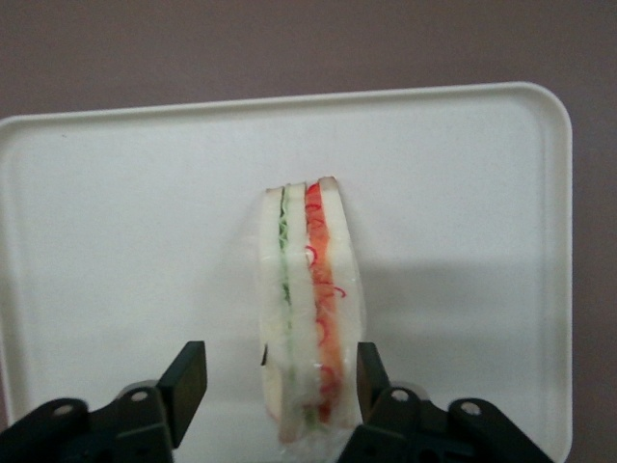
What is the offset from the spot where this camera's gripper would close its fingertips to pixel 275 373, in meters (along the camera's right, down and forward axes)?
(-0.005, 0.011, 0.010)

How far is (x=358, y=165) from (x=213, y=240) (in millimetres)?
106

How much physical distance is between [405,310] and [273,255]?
0.367 feet

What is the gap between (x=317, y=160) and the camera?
241 mm

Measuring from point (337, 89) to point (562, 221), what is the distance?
16.9cm

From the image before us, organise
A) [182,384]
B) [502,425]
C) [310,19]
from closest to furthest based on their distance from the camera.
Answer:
[502,425], [182,384], [310,19]

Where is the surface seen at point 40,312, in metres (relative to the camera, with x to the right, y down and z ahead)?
(-0.182, 0.051, 0.250)

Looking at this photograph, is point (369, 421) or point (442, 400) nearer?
point (369, 421)

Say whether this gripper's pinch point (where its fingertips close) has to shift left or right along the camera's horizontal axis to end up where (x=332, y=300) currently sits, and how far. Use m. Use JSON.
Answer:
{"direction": "right", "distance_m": 0.022}

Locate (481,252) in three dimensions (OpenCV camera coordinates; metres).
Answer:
(0.112, 0.010, 0.244)

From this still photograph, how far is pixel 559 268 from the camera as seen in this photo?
0.801 feet

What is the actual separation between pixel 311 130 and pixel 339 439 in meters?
0.176

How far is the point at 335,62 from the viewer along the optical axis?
0.236 m

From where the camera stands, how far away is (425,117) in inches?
9.38

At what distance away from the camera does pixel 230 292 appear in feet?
0.814

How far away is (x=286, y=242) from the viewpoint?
0.606ft

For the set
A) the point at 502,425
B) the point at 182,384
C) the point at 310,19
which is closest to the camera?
the point at 502,425

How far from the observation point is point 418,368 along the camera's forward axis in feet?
0.822

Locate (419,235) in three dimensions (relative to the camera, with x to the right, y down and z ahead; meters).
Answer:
(0.071, 0.000, 0.244)

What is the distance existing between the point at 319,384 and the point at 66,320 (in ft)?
0.615

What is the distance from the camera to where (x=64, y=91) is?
0.240m

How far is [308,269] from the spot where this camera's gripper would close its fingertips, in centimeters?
4.1

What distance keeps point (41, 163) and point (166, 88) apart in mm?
95

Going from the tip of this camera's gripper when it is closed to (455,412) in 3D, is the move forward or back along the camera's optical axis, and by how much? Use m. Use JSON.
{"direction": "back", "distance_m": 0.060}

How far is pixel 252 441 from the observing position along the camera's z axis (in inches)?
10.06

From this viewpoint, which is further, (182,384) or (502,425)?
(182,384)

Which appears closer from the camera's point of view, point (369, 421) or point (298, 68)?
point (369, 421)
